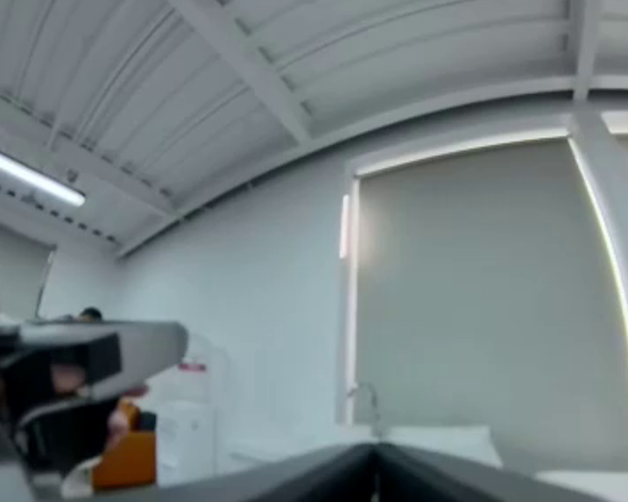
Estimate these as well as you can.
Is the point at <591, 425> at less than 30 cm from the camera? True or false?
false
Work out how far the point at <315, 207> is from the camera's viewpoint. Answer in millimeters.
Around 1863 mm.
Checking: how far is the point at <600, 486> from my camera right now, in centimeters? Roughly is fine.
Looks like 34 cm.
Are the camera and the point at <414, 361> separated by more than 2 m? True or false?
false
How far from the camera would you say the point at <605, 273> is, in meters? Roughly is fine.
Approximately 0.82 m.
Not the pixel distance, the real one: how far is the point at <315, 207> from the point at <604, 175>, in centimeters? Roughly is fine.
About 173 cm.
